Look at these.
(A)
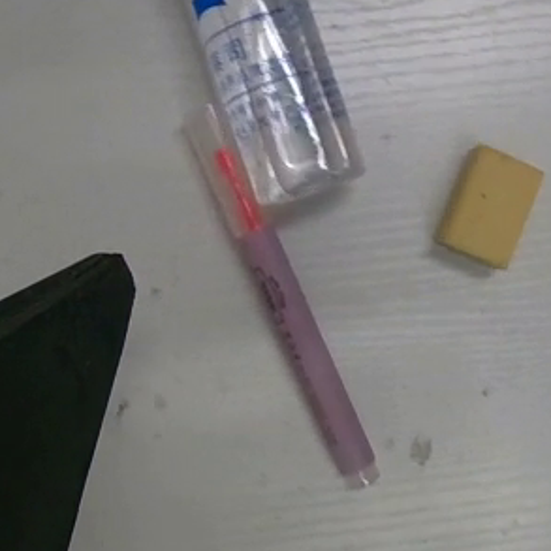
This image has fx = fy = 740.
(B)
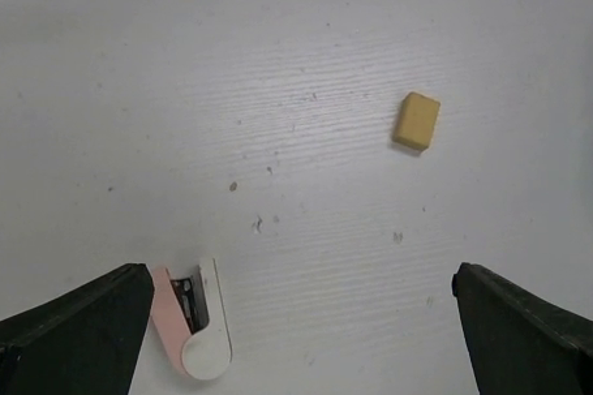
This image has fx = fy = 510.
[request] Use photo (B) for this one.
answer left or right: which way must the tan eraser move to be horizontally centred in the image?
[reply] Left
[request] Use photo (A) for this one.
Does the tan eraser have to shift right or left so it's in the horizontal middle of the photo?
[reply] Left
